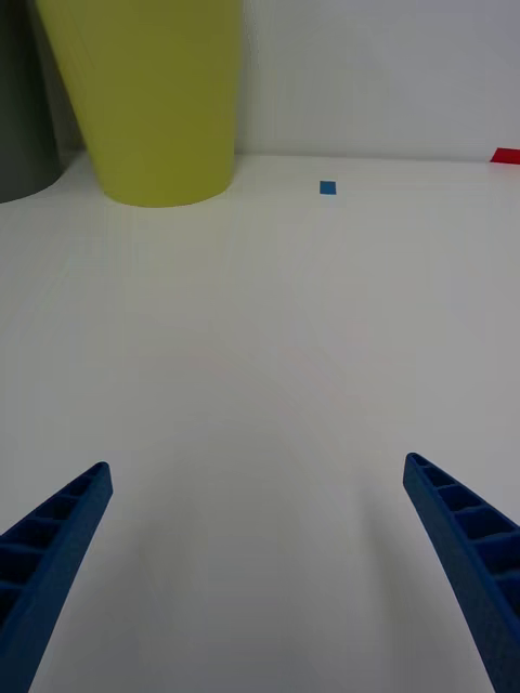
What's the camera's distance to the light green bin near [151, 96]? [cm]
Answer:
I'd say 37.6 cm.
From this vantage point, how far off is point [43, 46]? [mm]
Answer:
The camera is 453 mm from point [43, 46].
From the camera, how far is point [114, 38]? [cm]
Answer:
34.2 cm from the camera.
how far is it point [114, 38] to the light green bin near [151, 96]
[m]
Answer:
I'd say 0.049 m.
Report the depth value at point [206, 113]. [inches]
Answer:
I'd say 16.0 in.
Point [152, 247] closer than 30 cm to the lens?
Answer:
no
